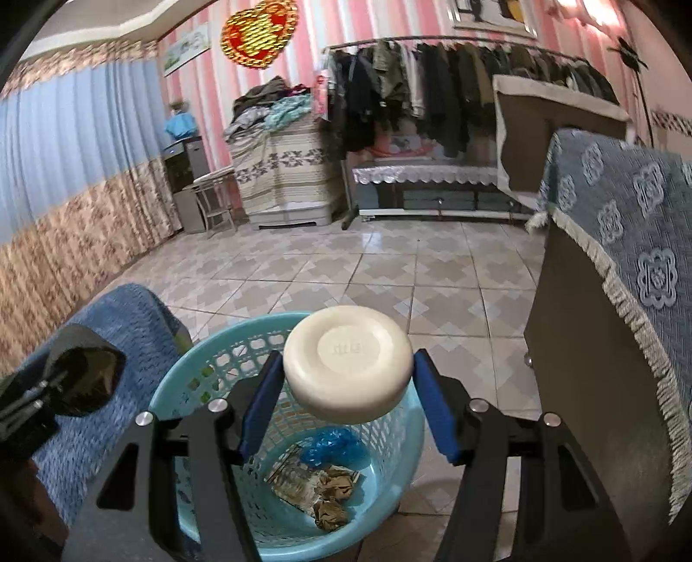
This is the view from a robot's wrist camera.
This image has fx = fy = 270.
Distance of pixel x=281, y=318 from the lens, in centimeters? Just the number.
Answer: 28.9
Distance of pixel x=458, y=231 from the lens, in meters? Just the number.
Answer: 1.618
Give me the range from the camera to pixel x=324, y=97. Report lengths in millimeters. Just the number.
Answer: 1404
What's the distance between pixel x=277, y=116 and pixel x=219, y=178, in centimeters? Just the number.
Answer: 93.9
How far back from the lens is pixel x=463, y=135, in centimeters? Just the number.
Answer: 134.8
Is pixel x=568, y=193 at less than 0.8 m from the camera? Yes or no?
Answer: yes
